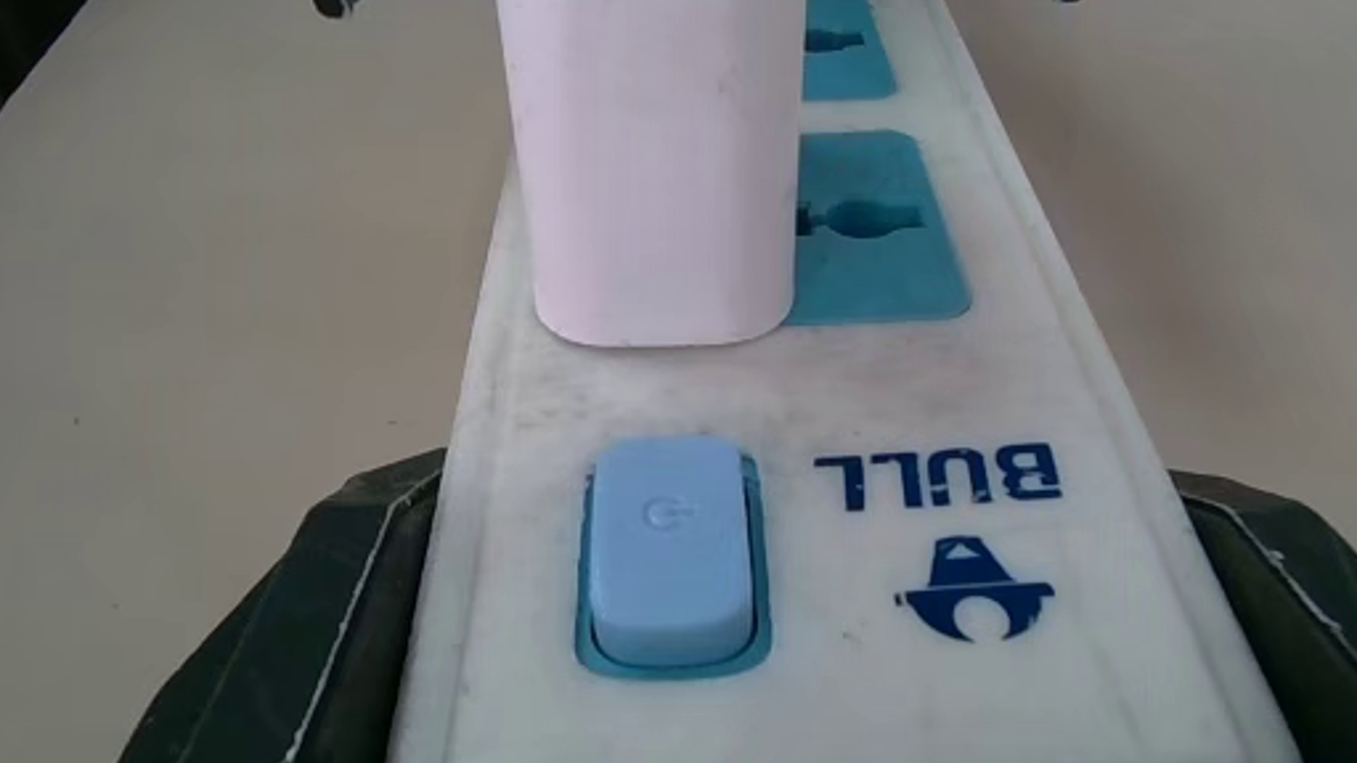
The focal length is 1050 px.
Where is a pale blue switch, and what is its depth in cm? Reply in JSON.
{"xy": [671, 536], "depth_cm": 7.1}
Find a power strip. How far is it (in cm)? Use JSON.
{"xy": [923, 735], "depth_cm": 6.5}
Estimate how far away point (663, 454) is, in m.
0.08
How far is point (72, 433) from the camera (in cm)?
12.9
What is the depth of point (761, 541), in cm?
7.6
